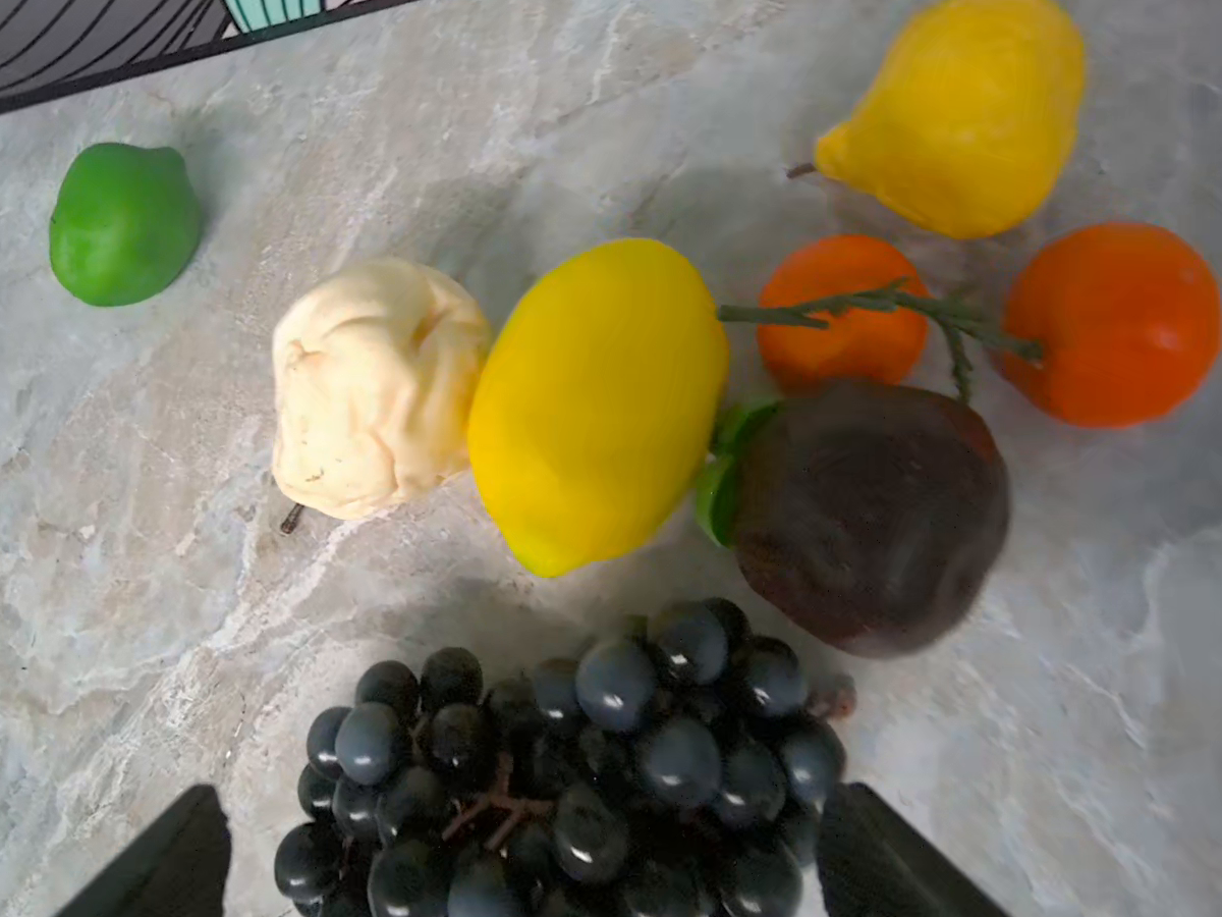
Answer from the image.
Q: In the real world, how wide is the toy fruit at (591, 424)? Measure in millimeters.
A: 61 millimeters
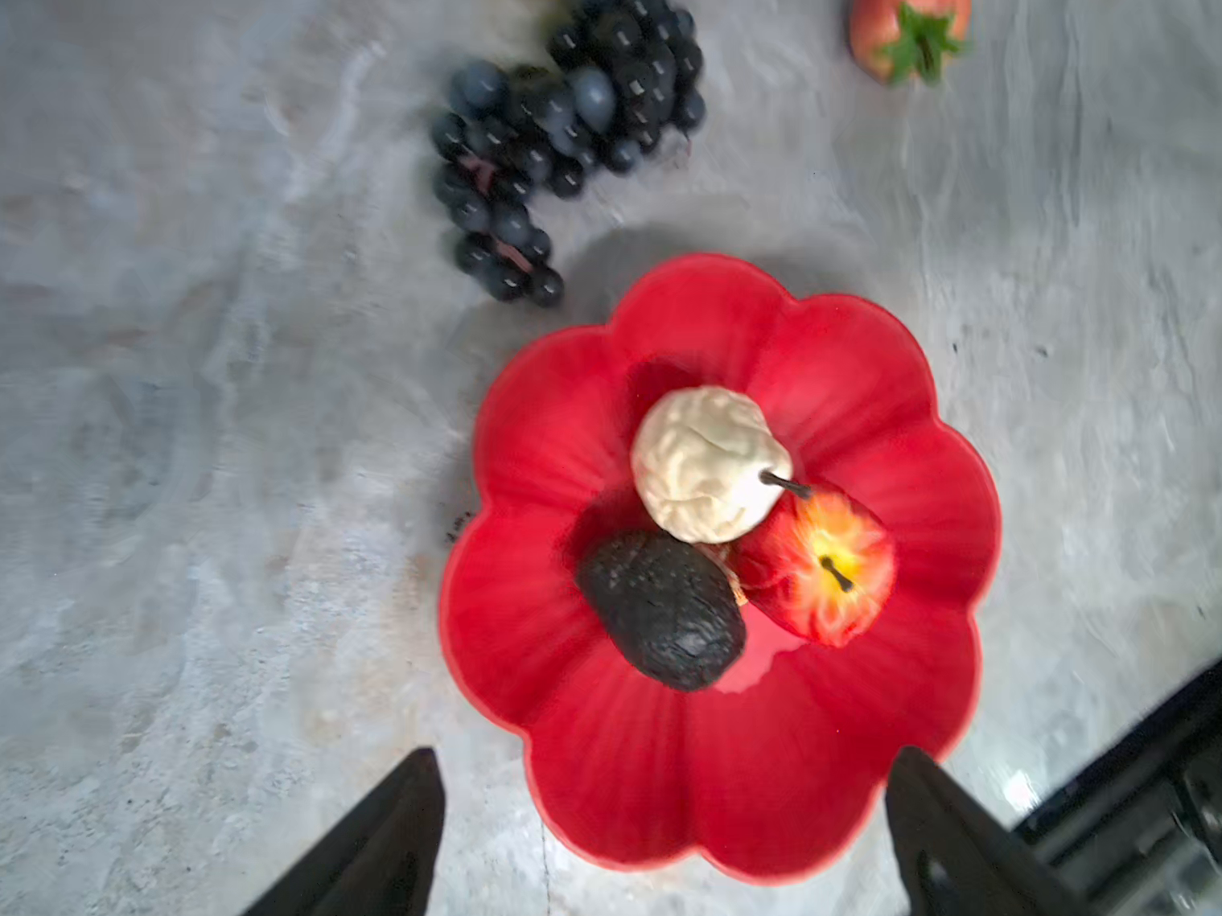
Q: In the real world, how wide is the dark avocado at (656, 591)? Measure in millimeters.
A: 55 millimeters
